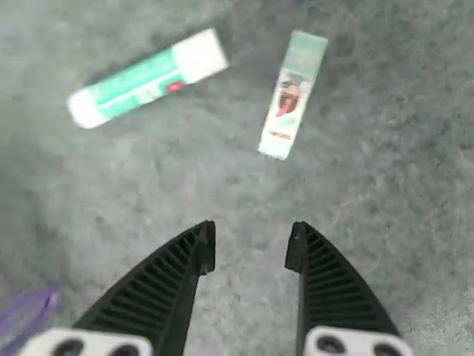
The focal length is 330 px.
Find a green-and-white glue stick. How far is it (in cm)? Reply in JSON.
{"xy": [196, 57], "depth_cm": 16.7}
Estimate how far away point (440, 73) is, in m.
0.173
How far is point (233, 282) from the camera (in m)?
0.214
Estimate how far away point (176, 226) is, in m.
0.208
